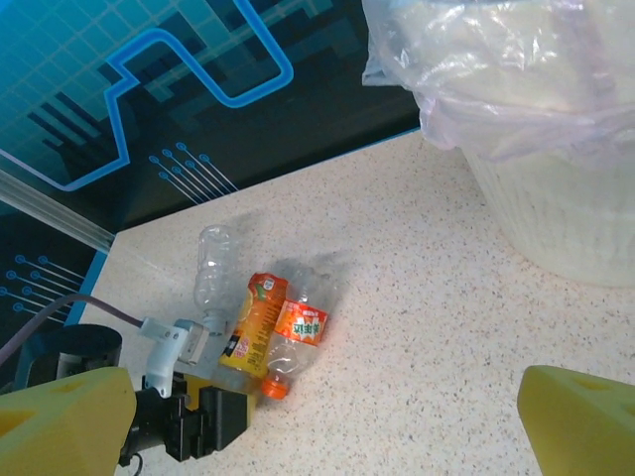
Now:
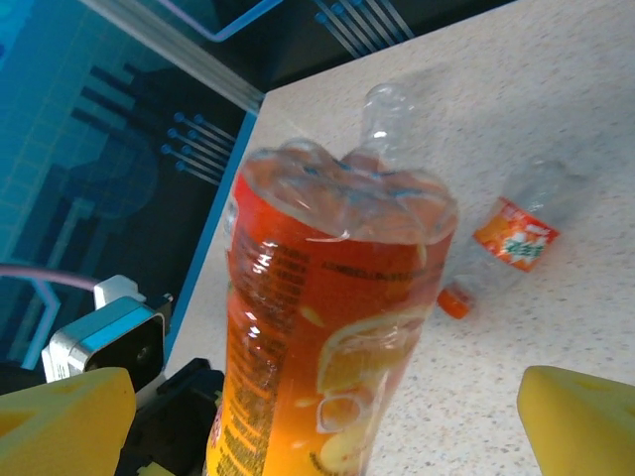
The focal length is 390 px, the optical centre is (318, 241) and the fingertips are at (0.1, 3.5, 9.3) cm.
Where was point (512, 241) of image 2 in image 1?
[297, 324]
